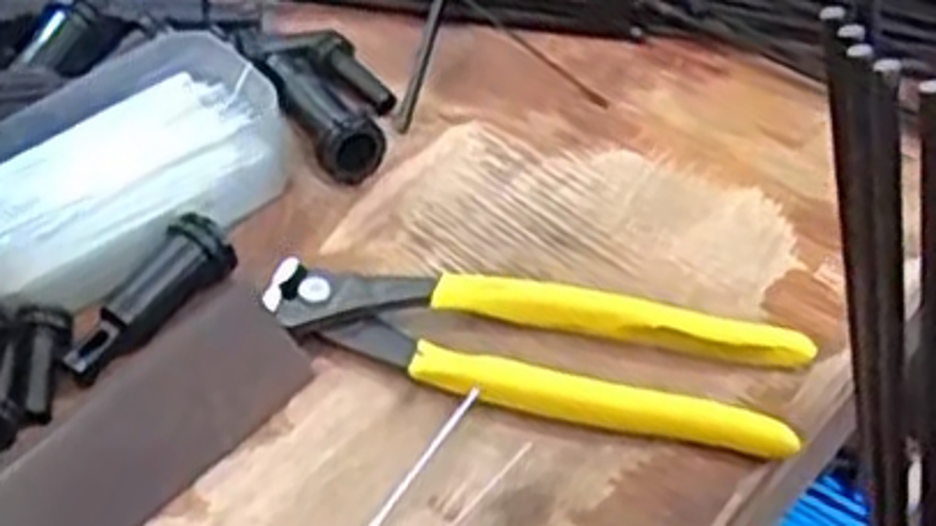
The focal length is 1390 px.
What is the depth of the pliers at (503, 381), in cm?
43.1
